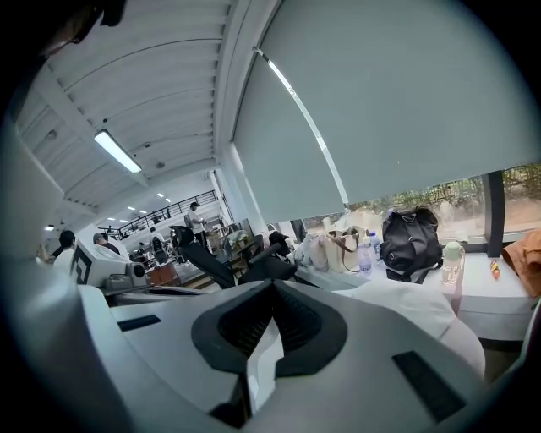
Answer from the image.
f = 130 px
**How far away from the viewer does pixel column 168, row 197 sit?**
As far as I can tell, pixel column 168, row 197 is 393cm from the camera.

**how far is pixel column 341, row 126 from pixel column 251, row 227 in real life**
The segment joining pixel column 251, row 227 and pixel column 341, row 126 has a length of 222cm.

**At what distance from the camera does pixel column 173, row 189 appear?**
The image puts pixel column 173, row 189 at a depth of 400cm.

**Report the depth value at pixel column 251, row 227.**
As far as I can tell, pixel column 251, row 227 is 252cm from the camera.

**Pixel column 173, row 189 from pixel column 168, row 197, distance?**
A string stretched from pixel column 173, row 189 to pixel column 168, row 197 would measure 37cm.

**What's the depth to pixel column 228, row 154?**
The image puts pixel column 228, row 154 at a depth of 228cm.

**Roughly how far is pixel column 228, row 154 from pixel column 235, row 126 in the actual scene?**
From pixel column 228, row 154 to pixel column 235, row 126 it is 57cm.

